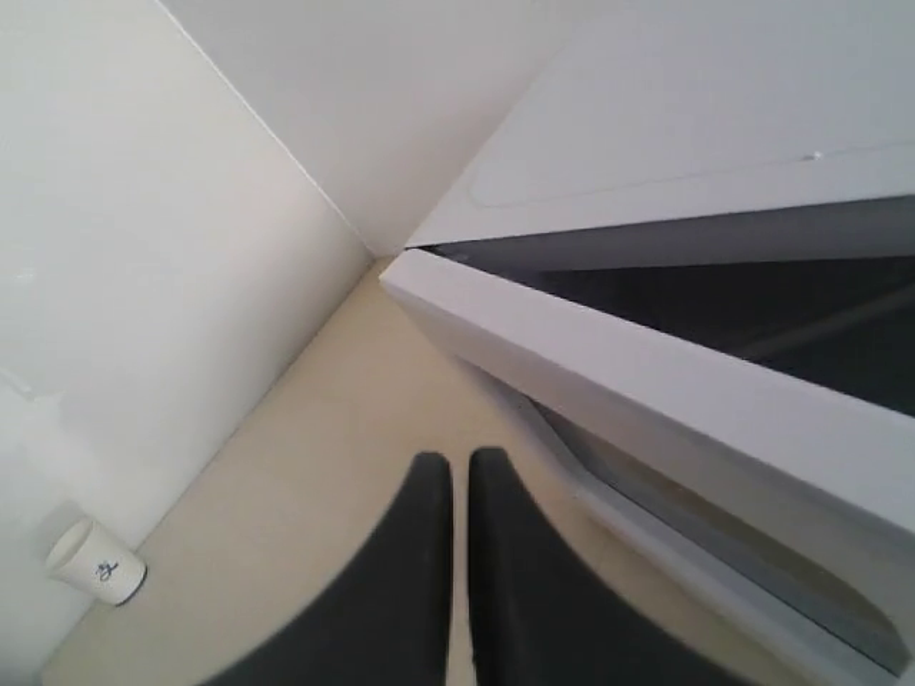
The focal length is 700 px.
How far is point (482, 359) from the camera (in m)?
0.369
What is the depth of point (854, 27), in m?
0.317
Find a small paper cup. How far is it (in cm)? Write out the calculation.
Position in the image: (97, 560)
Endpoints: (61, 537), (132, 595)
Size in the image = sqrt((132 - 61)**2 + (595 - 537)**2) = 92 px
Actual size ~ 10.3 cm
Distance from the camera = focal length * actual size / size in the image = 700 * 10.3 / 92 = 78.4 cm
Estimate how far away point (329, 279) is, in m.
1.046
